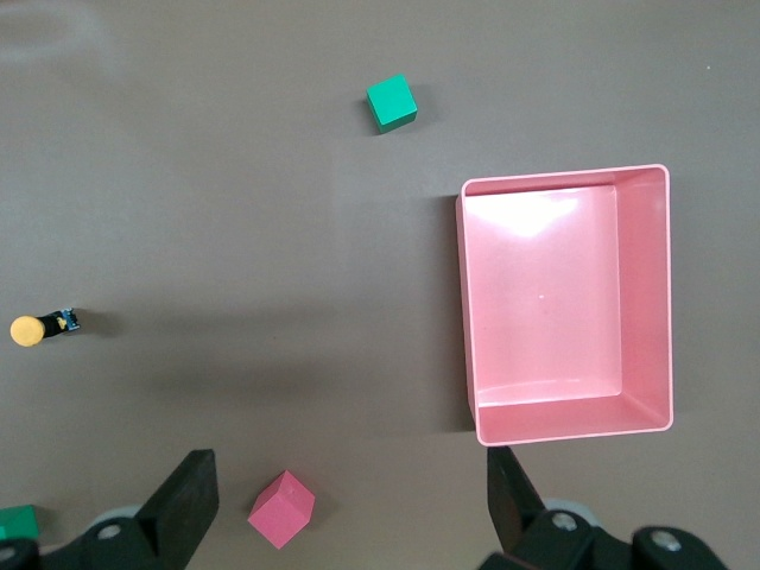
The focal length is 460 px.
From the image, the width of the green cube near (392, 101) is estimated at 5.3 cm.
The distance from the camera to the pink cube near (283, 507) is 60.4 cm.
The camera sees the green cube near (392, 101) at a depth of 57.1 cm.
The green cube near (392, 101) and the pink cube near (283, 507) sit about 54.4 cm from each other.
